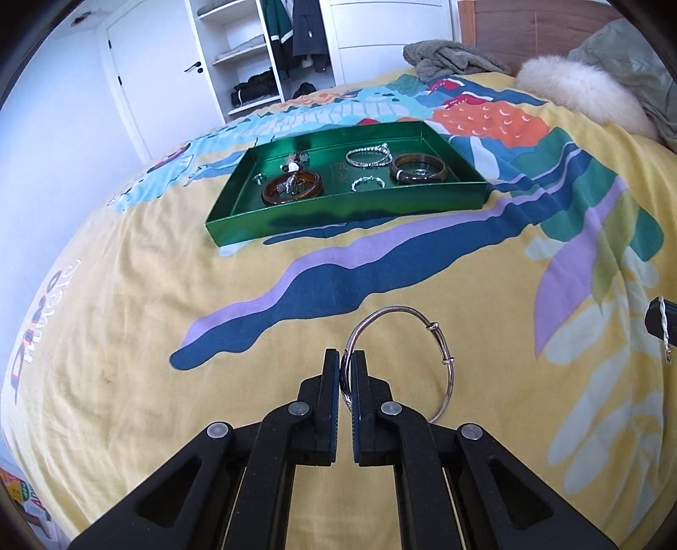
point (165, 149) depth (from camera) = 1706mm
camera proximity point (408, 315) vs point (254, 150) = point (408, 315)
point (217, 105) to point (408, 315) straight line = 1649mm
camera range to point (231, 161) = 436mm
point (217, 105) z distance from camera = 1122mm
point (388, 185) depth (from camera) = 291mm
